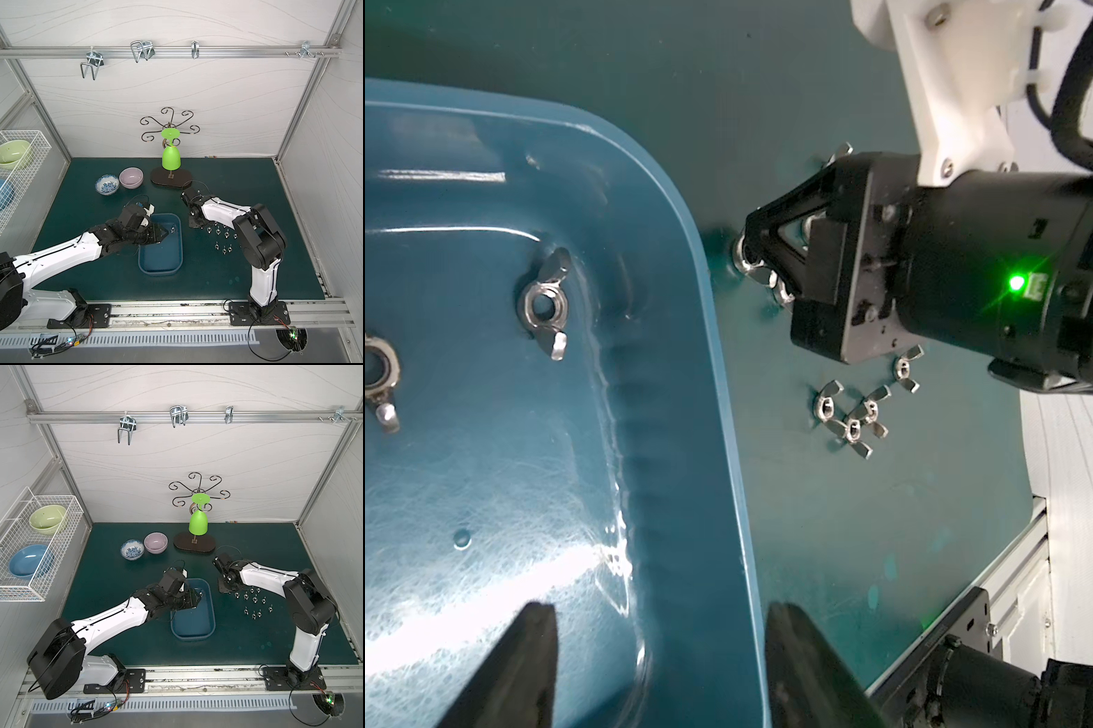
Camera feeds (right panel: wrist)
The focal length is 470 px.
Query: How far away from the fingertips is the shallow blue plastic storage box at <715, 398>?
Result: 8.5 cm
